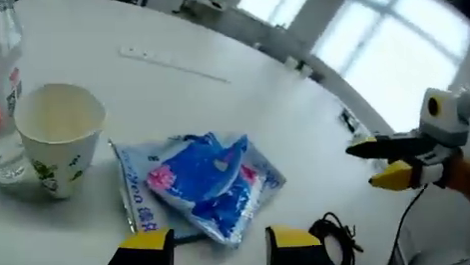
Q: The blue plastic packet seen at column 205, row 180 width? Measure in millimetres. Roughly is fine.
A: 126 mm.
Q: Which is nearer in depth, the blue plastic packet seen at column 205, row 180 or the white paper cup seen at column 60, row 118?
A: The white paper cup.
